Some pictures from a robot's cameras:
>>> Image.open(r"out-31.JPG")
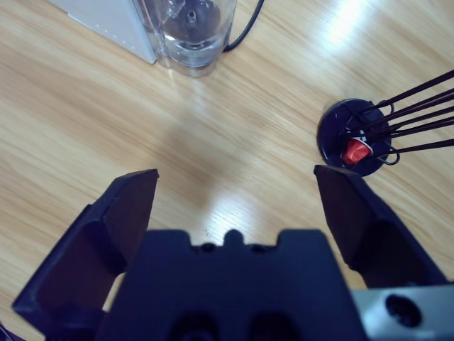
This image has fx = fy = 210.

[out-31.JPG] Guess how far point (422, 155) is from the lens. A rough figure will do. I'd say 321 millimeters.
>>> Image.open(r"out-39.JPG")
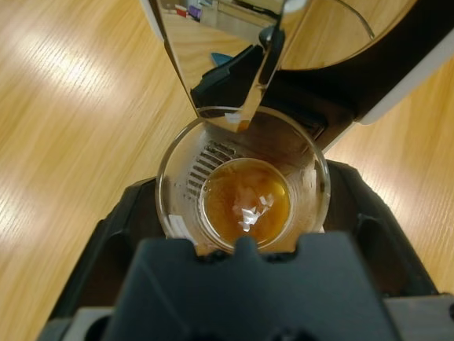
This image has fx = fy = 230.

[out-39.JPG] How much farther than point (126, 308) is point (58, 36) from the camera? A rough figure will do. Something like 217 millimeters.
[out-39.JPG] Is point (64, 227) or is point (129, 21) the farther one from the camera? Point (129, 21).
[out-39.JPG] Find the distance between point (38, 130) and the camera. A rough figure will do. Depth: 234 millimeters.
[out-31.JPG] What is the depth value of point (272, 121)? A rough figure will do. I'd estimate 290 millimeters.
